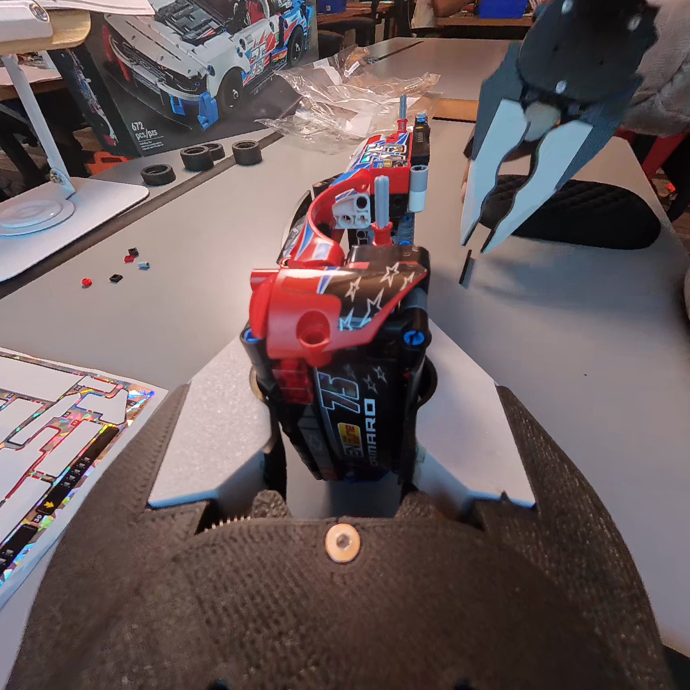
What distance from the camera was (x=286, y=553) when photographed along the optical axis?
0.160 feet

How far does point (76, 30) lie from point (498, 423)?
526 millimetres

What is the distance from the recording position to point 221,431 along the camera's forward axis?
75mm

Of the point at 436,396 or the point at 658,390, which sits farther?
the point at 658,390

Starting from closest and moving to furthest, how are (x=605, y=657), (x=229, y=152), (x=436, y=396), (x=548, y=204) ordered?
(x=605, y=657) < (x=436, y=396) < (x=548, y=204) < (x=229, y=152)

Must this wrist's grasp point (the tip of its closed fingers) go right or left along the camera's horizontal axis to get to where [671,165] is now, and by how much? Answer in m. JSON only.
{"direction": "right", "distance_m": 0.996}

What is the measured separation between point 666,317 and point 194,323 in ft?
1.271

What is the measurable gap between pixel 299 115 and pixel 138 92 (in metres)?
0.244

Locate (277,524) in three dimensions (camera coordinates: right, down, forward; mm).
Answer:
(-12, 33, 53)

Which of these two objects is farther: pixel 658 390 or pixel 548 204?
pixel 548 204

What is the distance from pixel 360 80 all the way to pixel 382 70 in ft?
1.262

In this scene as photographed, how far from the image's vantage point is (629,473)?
0.161 meters

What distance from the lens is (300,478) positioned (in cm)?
16.2

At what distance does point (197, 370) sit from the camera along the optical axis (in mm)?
209

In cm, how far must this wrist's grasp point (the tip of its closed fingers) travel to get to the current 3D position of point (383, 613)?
12.3

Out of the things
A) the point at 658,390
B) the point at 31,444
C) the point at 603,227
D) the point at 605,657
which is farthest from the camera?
the point at 603,227

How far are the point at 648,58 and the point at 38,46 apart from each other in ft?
1.786

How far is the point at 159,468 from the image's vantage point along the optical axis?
6.6cm

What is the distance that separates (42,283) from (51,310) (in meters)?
0.050

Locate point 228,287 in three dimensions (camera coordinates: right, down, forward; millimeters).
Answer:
(-108, -53, 268)

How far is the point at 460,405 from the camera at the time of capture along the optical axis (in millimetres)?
83

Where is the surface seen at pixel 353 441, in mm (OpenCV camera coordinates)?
(3, 36, 107)

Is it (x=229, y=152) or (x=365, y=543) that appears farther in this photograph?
(x=229, y=152)

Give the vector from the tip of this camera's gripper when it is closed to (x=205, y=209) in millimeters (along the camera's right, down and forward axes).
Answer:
(-177, -157, 213)

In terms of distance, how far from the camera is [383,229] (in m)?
0.127

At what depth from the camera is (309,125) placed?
0.519 metres

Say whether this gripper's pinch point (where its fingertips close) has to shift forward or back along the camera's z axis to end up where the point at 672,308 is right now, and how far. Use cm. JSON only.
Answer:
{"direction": "forward", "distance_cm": 9.0}
